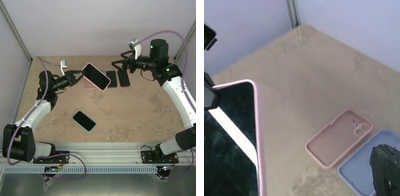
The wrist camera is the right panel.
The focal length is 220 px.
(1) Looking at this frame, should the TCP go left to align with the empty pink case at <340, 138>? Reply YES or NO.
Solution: NO
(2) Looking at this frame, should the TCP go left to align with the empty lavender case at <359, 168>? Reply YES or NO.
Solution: NO
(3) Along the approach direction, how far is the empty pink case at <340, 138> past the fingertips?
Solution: Close to 0.313 m.
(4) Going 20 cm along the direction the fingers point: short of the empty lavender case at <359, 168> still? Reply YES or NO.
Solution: YES
